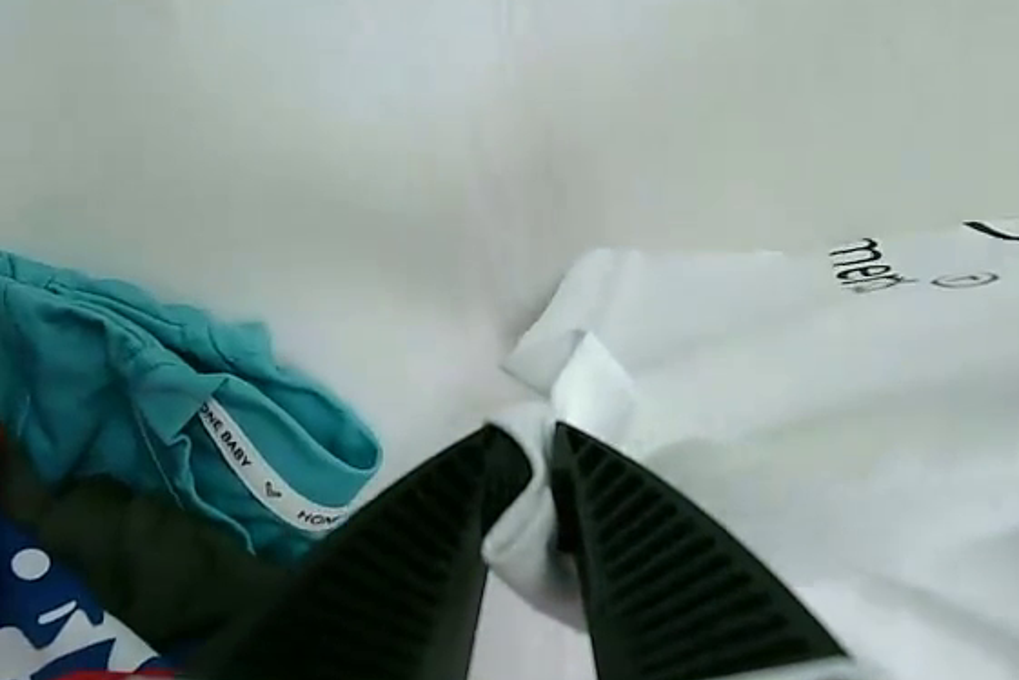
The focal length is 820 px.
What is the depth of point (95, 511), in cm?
24.7
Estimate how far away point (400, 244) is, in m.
0.25
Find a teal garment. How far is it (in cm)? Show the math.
Pixel: (122, 384)
Edge pixels: (145, 490), (205, 314)
Size in the image = √((205 - 145)² + (490 - 314)²) = 186 px
Physical size ≈ 5.9 cm
Depth = focal length × physical size / size in the image = 820 × 5.9 / 186 = 26.0 cm
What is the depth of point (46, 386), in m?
0.24
